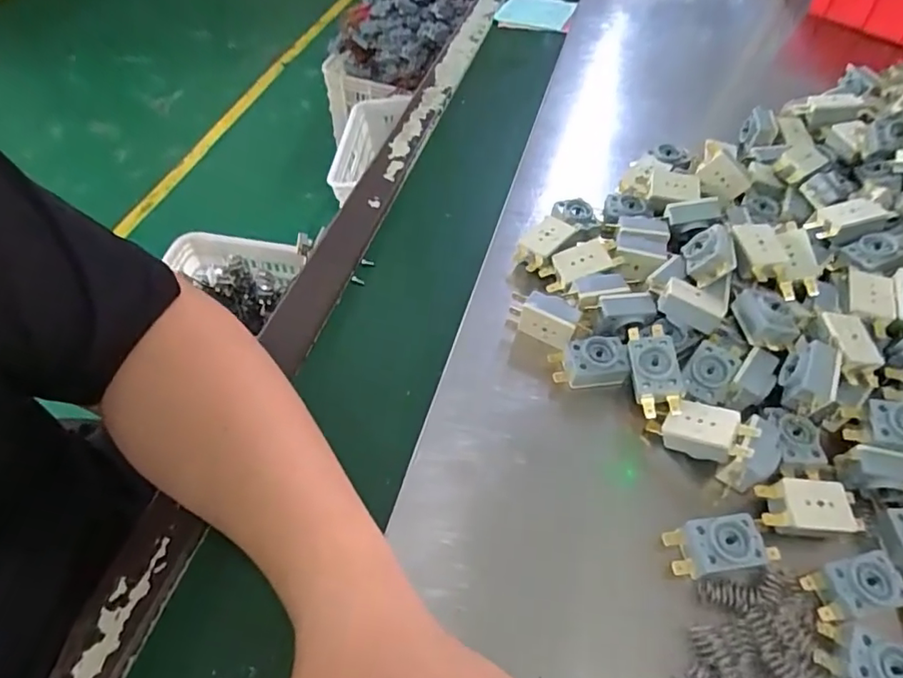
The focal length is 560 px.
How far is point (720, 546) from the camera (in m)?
0.290
